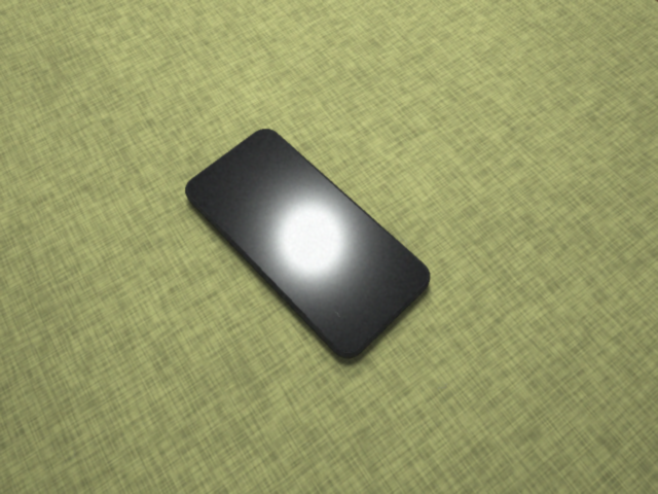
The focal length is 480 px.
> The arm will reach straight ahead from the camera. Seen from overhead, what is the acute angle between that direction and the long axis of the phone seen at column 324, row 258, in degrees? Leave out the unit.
43
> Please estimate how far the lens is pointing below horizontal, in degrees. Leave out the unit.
66
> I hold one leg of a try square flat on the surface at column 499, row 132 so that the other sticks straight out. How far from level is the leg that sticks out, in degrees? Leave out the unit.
90
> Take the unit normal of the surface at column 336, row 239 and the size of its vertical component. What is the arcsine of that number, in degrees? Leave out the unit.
90
